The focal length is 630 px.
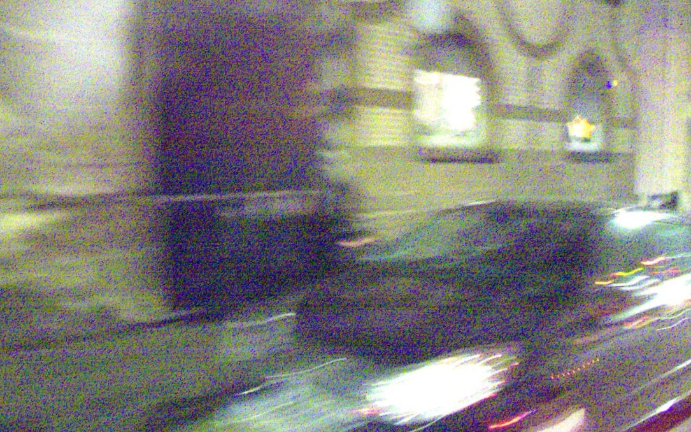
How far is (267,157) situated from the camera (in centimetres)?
887

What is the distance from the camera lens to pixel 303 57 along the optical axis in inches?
323

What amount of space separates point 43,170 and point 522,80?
312 inches

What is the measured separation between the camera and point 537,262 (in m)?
4.72

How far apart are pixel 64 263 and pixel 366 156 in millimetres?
4016

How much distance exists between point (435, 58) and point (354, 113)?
2.13 m

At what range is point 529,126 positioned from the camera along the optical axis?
10.9m

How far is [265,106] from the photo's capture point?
8.85 meters

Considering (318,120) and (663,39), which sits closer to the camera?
(318,120)

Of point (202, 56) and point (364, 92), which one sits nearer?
point (364, 92)

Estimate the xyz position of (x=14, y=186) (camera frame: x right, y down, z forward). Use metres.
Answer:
(-2.70, -0.23, 4.89)

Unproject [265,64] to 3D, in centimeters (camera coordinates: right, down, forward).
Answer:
(-113, -206, 877)

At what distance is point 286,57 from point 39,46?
13.1ft

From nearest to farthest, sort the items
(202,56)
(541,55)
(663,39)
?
(202,56), (541,55), (663,39)

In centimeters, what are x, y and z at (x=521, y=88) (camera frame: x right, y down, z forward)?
(283, -200, 1061)

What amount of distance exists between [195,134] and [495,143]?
4.76 meters

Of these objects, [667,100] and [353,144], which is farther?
[667,100]

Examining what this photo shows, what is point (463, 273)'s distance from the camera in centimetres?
493

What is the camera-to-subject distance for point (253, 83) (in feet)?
29.5

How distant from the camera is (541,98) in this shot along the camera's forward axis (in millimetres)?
11113

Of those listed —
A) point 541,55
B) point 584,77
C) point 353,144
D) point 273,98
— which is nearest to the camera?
point 353,144

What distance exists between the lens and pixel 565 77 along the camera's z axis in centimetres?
1168

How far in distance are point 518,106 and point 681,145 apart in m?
8.11
